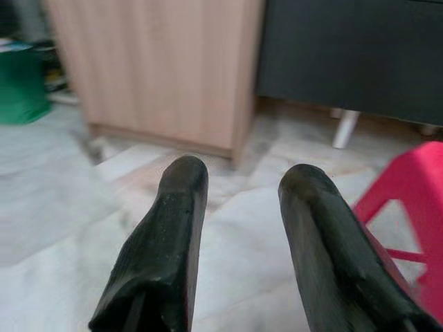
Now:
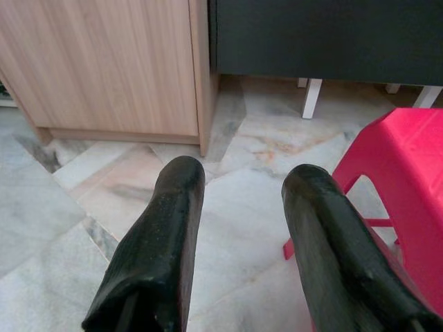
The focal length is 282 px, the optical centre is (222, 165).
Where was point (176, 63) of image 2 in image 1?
[224, 80]
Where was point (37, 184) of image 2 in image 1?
[81, 173]
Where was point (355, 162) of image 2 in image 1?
[384, 186]
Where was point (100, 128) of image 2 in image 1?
[144, 131]
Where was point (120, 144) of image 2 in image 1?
[159, 148]
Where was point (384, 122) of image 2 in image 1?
[417, 152]
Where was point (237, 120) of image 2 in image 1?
[269, 140]
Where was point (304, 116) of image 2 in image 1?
[335, 145]
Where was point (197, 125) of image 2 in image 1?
[233, 139]
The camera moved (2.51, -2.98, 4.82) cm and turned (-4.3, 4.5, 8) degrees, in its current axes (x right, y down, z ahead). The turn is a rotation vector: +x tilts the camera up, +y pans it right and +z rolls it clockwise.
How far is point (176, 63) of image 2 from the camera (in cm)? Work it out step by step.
In image 1: (224, 80)
Lens distortion: small
With the camera's turn undone = (224, 80) rotated by (4.3, -4.5, -8) degrees = (188, 58)
Parallax in x = 188 − 176 = 12 px
Pixels from centre = 188 − 222 = -34 px
Depth = (focal length × move right − pixels from centre × move ahead) / parallax = (282 × 2.51 − (-34) × 4.82) / 12 = (707.82 − (-163.88)) / 12 = 871.7 / 12 = 72.6 cm
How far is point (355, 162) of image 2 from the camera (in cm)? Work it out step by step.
In image 1: (384, 186)
Lens distortion: small
With the camera's turn undone = (384, 186) rotated by (4.3, -4.5, -8) degrees = (356, 144)
Parallax in y = 144 − 162 = -18 px
Pixels from centre = 144 − 165 = -21 px
Depth = (focal length × move down − pixels from centre × move ahead) / parallax = (282 × (-2.98) − (-21) × 4.82) / (-18) = (-840.36 − (-101.22)) / (-18) = -739.14 / (-18) = 41.1 cm
